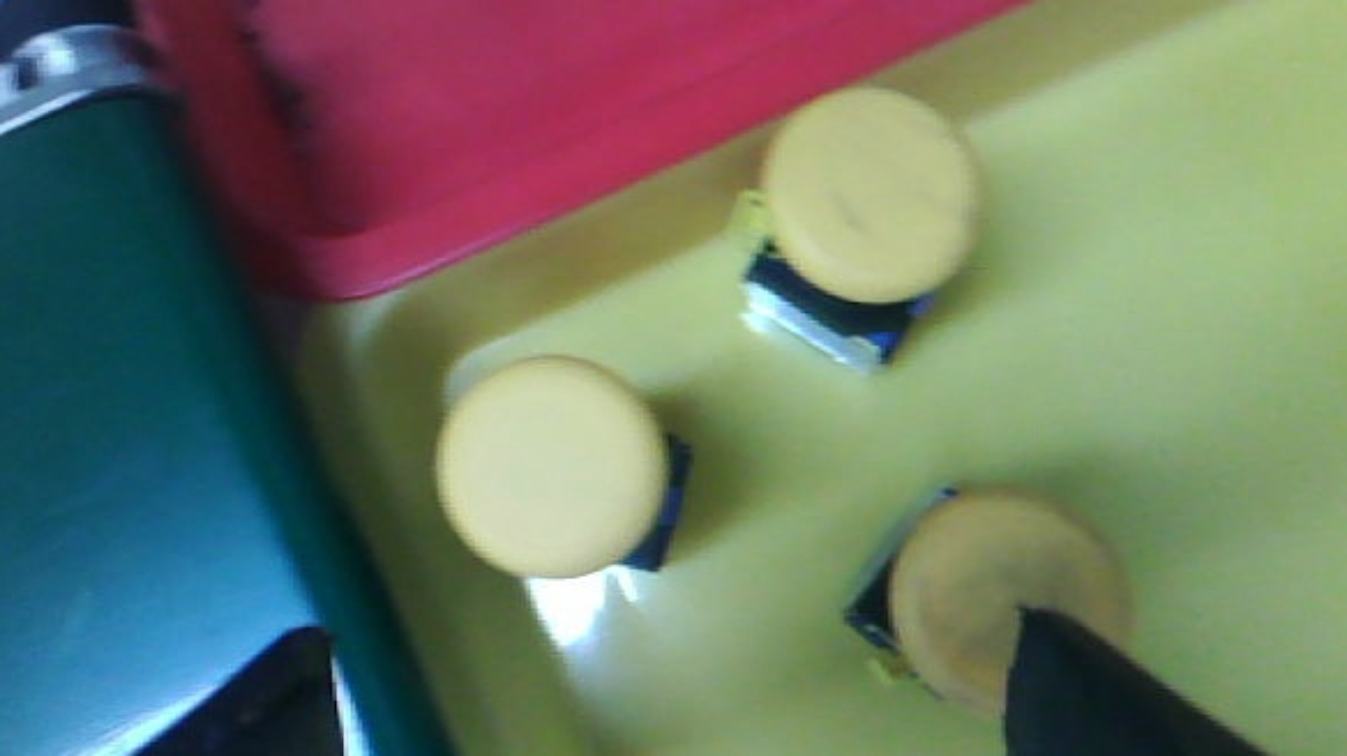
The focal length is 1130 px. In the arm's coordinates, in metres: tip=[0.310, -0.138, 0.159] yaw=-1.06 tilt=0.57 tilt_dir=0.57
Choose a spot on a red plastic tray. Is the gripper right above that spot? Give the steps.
Red plastic tray: at (427, 61)
Going straight down, the gripper lands at: (718, 668)
Error right in the picture: about -0.069 m
Error up in the picture: about 0.151 m
Picture right, in the arm's axes = (cos(yaw), sin(yaw)) = (cos(-1.06), sin(-1.06)) = (0.489, -0.872)
Picture up, in the arm's axes = (-sin(yaw), cos(yaw)) = (0.872, 0.489)
Move = error right * picture right + error up * picture up = -0.069 * (0.489, -0.872) + 0.151 * (0.872, 0.489) = (0.098, 0.134) m
Target = tip + move = (0.310, -0.138) + (0.098, 0.134) = (0.408, -0.004) m
Distance to move = sqrt(0.098^2 + 0.134^2) = 0.166 m
Lined up (within 0.02 m)? 0.166 >= 0.02, so no
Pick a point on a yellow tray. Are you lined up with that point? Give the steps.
Yellow tray: at (1170, 344)
Going straight down, the gripper lands at: (718, 668)
Error right in the picture: about 0.107 m
Error up in the picture: about 0.072 m
Picture right, in the arm's axes = (cos(yaw), sin(yaw)) = (cos(-1.06), sin(-1.06)) = (0.489, -0.872)
Picture up, in the arm's axes = (-sin(yaw), cos(yaw)) = (0.872, 0.489)
Move = error right * picture right + error up * picture up = 0.107 * (0.489, -0.872) + 0.072 * (0.872, 0.489) = (0.115, -0.058) m
Target = tip + move = (0.310, -0.138) + (0.115, -0.058) = (0.425, -0.196) m
Distance to move = sqrt(0.115^2 + (-0.058)^2) = 0.129 m
Lined up (within 0.02 m)? 0.129 >= 0.02, so no
